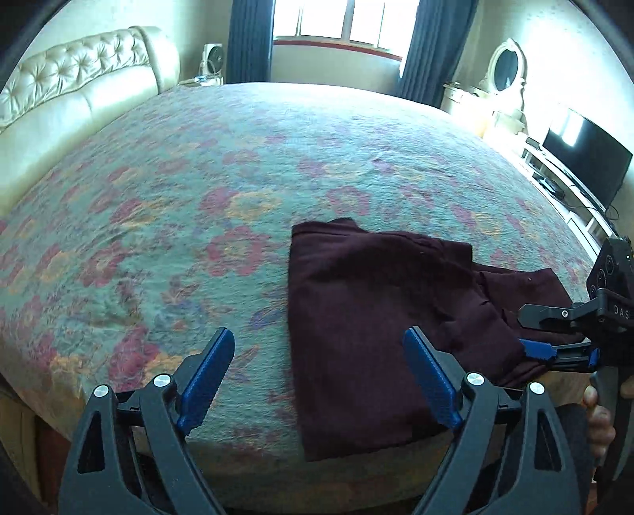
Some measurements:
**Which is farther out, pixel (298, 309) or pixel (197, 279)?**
Pixel (197, 279).

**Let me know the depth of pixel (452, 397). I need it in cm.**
6.5 cm.

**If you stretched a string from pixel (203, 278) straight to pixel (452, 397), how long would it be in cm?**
22.9 cm.

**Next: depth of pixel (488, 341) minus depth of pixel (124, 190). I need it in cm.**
-14.9 cm.

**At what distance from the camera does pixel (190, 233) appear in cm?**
26.3 cm.

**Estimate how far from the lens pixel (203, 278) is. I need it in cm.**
22.5 cm.

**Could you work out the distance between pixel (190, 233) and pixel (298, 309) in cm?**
17.6 cm.

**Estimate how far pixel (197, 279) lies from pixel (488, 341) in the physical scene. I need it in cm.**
28.5 cm.

